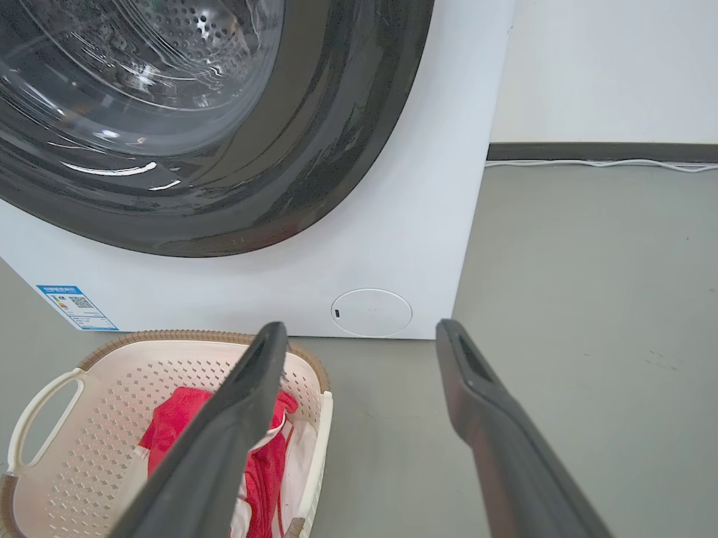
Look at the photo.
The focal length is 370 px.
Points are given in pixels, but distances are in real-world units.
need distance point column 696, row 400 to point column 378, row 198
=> 52.5 cm.
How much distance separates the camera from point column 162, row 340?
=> 45.0 cm.
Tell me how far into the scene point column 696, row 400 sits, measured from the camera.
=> 47.9 cm.
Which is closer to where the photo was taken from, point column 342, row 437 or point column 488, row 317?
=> Point column 342, row 437.
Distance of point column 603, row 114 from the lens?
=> 90.0 cm.
